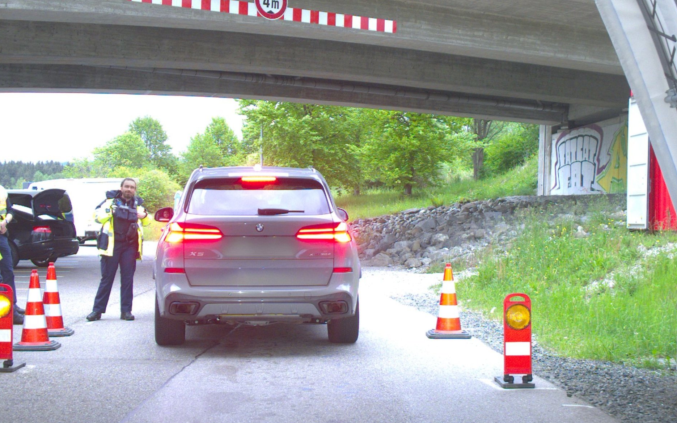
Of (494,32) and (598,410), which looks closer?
(598,410)

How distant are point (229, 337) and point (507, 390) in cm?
282

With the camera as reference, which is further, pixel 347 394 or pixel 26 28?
pixel 26 28

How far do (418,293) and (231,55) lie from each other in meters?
11.2

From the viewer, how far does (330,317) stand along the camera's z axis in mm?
11498

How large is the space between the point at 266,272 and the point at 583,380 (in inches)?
118

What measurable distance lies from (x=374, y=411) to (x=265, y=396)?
1.01 metres

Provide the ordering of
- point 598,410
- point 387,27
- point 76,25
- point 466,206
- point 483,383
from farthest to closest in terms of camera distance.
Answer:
point 466,206 > point 76,25 > point 387,27 > point 483,383 > point 598,410

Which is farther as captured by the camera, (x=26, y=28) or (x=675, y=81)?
(x=26, y=28)

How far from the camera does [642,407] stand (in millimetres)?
8999

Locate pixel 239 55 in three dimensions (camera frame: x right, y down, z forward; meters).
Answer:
(-2.34, -3.66, 29.29)

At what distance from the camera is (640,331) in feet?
42.3

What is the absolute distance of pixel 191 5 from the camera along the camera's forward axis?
2297 centimetres

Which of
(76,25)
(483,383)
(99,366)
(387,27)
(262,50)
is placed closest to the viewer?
(483,383)

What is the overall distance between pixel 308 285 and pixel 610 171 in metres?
28.9

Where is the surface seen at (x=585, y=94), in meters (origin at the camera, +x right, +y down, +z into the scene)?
(7.03, -3.31, 35.27)

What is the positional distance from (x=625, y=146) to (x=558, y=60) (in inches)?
389

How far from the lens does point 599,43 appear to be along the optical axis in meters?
28.6

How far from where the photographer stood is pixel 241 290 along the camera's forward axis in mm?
11242

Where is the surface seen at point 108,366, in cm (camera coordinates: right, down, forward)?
(-203, 136, 1094)

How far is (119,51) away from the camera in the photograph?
2766 cm

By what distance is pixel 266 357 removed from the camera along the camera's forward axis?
37.5ft

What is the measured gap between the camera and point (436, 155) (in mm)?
49308
